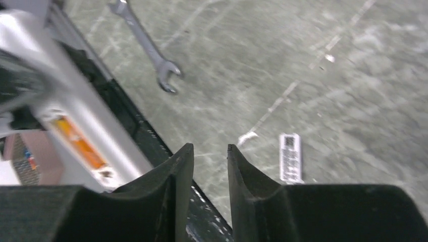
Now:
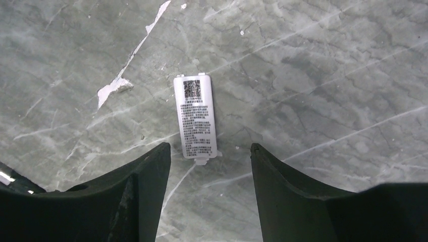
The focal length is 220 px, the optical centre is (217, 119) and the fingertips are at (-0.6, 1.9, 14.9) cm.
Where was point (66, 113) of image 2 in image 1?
[221, 146]
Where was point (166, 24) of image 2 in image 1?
[279, 108]
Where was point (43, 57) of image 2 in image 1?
[218, 119]
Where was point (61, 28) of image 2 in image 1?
[229, 107]
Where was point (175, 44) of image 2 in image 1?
[282, 118]
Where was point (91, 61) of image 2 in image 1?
[239, 122]
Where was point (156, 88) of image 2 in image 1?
[269, 139]
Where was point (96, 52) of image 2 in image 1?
[243, 118]
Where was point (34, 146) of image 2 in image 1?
[201, 161]
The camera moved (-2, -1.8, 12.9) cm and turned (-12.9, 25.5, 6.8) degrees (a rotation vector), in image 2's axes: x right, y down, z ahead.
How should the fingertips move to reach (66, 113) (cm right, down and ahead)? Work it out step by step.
Same point in image 1: (221, 146)
Lens distortion: small
With the camera's turn undone = (221, 146) rotated by (12.9, -25.5, -6.8) degrees = (117, 101)
Disparity in x = 117 − 66 = 51 px
Pixels from centre = 117 − 217 = -100 px
Depth = (focal length × move right − pixels from centre × move ahead) / disparity = (220 × (-2) − (-100) × 12.9) / 51 = (-440 − (-1290)) / 51 = 850 / 51 = 16.7 cm
Right of the camera ≈ -11.7 cm
Down from the camera ≈ -0.5 cm
Offset = (right, down, depth) − fingertips = (-11.7, -0.5, 16.7) − (-0.6, 1.9, 14.9) = (-11.1, -2.4, 1.8) cm
Between the fingers? no
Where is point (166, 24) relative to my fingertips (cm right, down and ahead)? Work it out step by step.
Same point in image 1: (279, 108)
Lens distortion: small
With the camera's turn undone = (279, 108) rotated by (12.9, -25.5, -6.8) degrees = (175, 55)
Disparity in y = 55 − 24 = 31 px
Pixels from centre = 55 − 119 = -64 px
Depth = (focal length × move down − pixels from centre × move ahead) / disparity = (220 × (-1.8) − (-64) × 12.9) / 31 = (-396 − (-825.6)) / 31 = 429.6 / 31 = 13.9 cm
Right of the camera = (x − centre x) × depth / focal length = (166 − 217) × 13.9 / 220 = -3.2 cm
Down from the camera = (y − centre y) × depth / focal length = (24 − 119) × 13.9 / 220 = -6.0 cm
Offset = (right, down, depth) − fingertips = (-3.2, -6.0, 13.9) − (-0.6, 1.9, 14.9) = (-2.6, -7.9, -1.0) cm
Between the fingers? no
